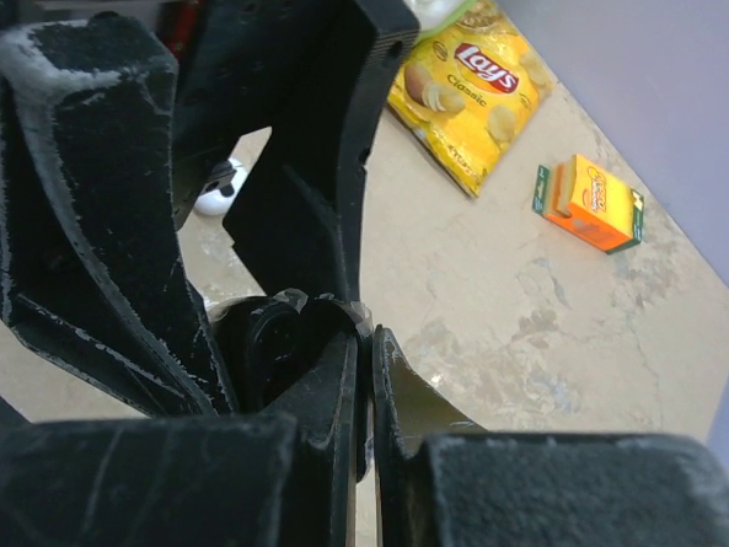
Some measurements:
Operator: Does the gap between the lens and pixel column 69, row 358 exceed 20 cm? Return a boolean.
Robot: false
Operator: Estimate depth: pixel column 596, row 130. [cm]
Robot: Roughly 66.9 cm from the viewpoint.
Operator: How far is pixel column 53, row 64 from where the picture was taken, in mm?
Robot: About 63 mm.
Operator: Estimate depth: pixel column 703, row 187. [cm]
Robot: That's 64.1 cm.
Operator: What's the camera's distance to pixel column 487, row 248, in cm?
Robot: Around 53.5 cm.
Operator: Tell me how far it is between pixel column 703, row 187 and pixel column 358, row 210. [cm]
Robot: Looks like 67.9 cm.
